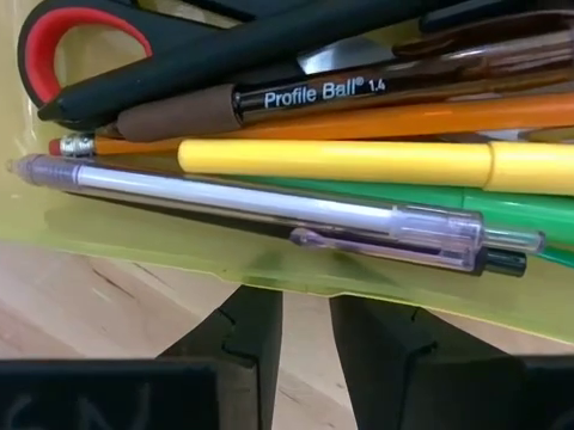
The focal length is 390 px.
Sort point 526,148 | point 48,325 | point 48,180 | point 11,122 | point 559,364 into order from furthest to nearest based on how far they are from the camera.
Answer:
point 48,325 > point 11,122 > point 48,180 > point 526,148 > point 559,364

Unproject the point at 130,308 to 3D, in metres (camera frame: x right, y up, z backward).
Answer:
(-0.058, -0.035, -0.144)

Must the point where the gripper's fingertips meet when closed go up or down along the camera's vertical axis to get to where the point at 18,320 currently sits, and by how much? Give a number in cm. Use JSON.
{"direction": "down", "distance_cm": 2.6}

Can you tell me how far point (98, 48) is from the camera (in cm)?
11.7

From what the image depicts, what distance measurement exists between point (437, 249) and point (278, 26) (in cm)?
5.8

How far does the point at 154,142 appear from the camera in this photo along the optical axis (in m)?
0.096

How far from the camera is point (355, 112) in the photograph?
8.5 cm

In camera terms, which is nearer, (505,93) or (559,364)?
(559,364)

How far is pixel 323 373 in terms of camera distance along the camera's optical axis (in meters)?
0.129

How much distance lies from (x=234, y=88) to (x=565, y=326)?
110 millimetres

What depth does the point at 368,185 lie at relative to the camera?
0.283ft

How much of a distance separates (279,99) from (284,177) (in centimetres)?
1.7

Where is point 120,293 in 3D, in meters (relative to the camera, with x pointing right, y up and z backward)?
(-0.062, -0.029, -0.144)

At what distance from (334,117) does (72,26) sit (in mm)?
85

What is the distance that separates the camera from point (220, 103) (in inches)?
3.41

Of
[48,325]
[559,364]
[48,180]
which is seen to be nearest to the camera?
[559,364]

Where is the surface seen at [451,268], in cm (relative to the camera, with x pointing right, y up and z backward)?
(3.6, -1.2, -8.6)

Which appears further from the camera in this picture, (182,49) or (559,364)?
(182,49)

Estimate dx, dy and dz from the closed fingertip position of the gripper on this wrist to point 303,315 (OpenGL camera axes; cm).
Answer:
(-0.3, -1.4, -1.6)

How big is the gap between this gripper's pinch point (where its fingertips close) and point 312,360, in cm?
3.5

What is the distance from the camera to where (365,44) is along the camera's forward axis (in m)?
0.087

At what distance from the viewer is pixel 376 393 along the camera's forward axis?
0.240 ft

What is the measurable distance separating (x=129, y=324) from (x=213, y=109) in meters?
0.098

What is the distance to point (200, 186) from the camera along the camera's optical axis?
0.091 metres

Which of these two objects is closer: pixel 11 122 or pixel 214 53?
pixel 214 53

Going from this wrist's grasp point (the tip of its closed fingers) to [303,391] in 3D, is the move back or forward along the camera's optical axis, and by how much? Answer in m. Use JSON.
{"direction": "forward", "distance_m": 0.023}
